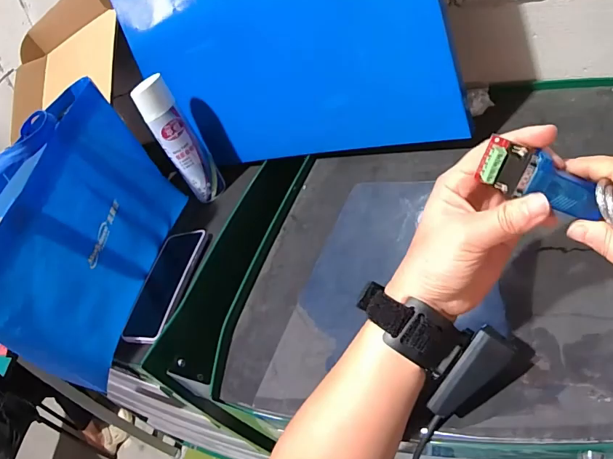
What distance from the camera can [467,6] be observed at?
1.622 ft

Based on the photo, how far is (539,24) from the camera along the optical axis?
0.465 metres

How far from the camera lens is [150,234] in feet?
1.994

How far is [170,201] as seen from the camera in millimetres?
668

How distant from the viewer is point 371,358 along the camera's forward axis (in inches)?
10.96

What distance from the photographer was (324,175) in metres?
0.577

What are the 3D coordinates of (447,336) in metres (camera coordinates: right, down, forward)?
(0.087, 0.069, 0.269)

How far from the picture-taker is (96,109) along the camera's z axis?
1.835 ft

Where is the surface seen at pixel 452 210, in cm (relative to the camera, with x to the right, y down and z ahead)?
(8.8, -1.2, 26.0)

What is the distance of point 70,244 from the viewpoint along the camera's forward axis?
18.90 inches

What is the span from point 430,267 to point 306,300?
0.205 metres

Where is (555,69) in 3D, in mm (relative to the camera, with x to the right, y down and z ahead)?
(320, -218, 499)

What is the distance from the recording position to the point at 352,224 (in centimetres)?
48.8
